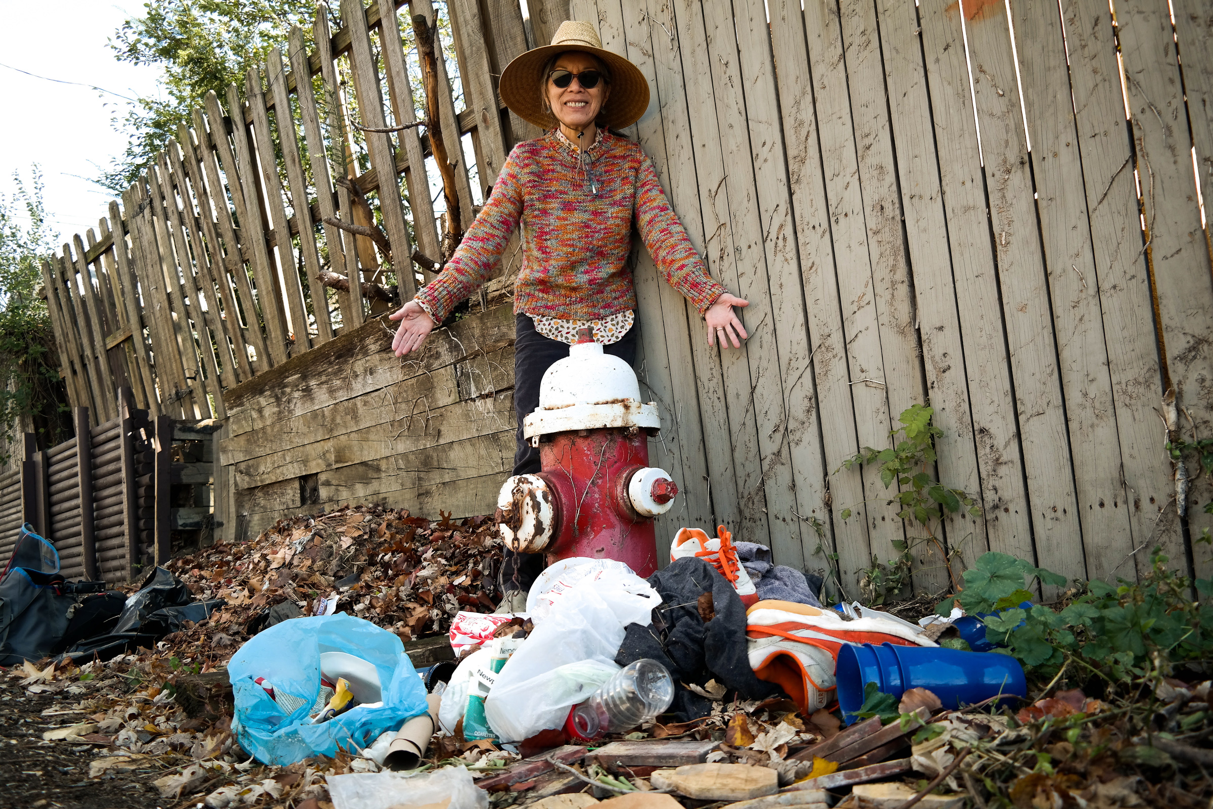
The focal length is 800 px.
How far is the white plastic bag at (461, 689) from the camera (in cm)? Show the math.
Endpoints: (491, 647), (443, 731)
Physical size ~ 27.2 cm
Size in pixels = sqrt((491 - 443)**2 + (731 - 647)**2) = 97 px
Distance from the camera = focal length * physical size / size in pixels = 800 * 27.2 / 97 = 224.3 cm
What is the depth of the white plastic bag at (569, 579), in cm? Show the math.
Endpoints: (528, 612), (623, 563)
Physical size ~ 34.9 cm
Size in pixels = sqrt((623 - 528)**2 + (612 - 563)**2) = 107 px
Distance from the camera = focal length * physical size / size in pixels = 800 * 34.9 / 107 = 260.9 cm
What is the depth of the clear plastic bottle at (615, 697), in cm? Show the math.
Endpoints: (571, 737), (664, 666)
Physical size ~ 29.8 cm
Size in pixels = sqrt((664 - 571)**2 + (737 - 666)**2) = 117 px
Distance from the camera = focal length * physical size / size in pixels = 800 * 29.8 / 117 = 203.8 cm
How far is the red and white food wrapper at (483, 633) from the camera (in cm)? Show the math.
Endpoints: (450, 645), (528, 614)
Physical size ~ 28.5 cm
Size in pixels = sqrt((528 - 450)**2 + (645 - 614)**2) = 84 px
Distance from the camera = focal length * physical size / size in pixels = 800 * 28.5 / 84 = 271.4 cm
